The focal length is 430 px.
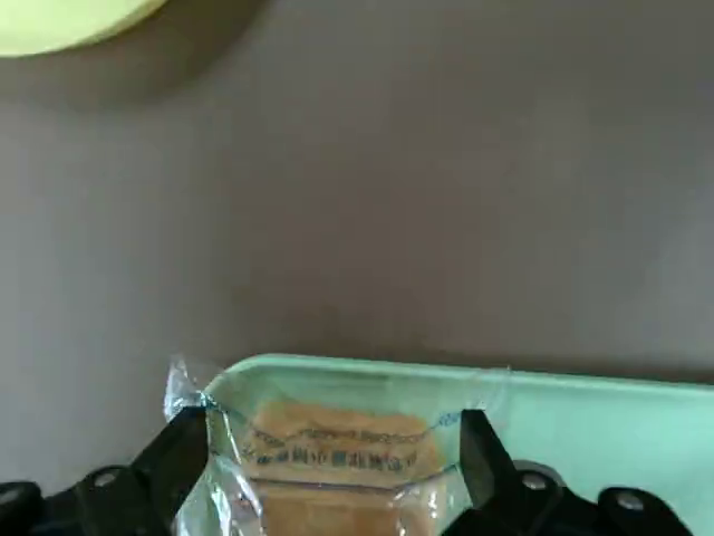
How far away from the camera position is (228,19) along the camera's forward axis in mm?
158

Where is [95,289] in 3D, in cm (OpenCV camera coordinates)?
(-11.0, 0.6, 17.9)

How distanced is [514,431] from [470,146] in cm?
11.5

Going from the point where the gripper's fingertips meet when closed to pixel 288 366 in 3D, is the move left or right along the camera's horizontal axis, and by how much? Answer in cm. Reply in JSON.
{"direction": "left", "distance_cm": 2.0}

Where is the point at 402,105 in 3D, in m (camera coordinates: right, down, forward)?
(0.016, -0.062, 0.159)

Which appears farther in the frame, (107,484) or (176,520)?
(176,520)

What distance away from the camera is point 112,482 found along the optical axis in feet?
0.31

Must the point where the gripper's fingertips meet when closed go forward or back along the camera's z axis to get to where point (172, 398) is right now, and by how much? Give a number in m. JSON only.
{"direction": "forward", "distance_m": 0.028}

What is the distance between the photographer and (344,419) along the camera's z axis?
0.17 m

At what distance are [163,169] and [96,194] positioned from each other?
0.099 feet

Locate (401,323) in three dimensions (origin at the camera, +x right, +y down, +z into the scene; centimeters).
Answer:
(1.7, 2.0, 17.3)

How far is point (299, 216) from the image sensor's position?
0.553 ft

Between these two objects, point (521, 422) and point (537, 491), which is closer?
point (537, 491)

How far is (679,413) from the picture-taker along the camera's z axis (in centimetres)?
17.0

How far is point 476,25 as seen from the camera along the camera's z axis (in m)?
0.15

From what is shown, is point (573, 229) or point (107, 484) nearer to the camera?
point (107, 484)

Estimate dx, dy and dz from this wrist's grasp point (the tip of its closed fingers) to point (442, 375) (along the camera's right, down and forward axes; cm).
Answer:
(4.1, -1.1, 1.2)

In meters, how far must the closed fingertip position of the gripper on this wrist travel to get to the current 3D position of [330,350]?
0.03

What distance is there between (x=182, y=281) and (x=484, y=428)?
12.7 cm

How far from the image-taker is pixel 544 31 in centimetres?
15.2

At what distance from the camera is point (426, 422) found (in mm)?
170

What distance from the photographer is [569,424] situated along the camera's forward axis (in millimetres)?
174

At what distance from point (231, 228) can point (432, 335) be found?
90mm

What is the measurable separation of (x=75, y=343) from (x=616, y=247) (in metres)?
0.22

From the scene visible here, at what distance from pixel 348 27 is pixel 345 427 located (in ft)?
0.48
